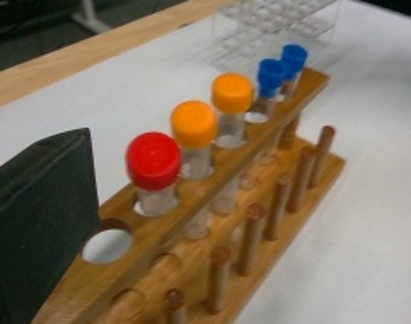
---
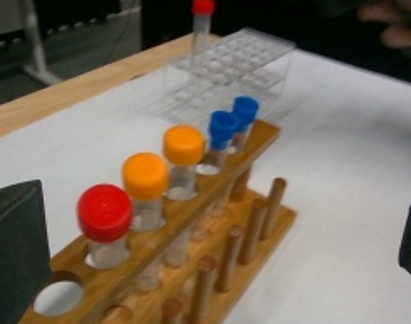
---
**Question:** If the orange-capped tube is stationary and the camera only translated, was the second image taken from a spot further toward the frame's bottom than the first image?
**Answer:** no

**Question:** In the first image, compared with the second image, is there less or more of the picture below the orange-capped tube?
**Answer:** more

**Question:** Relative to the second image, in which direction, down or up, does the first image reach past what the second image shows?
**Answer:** down

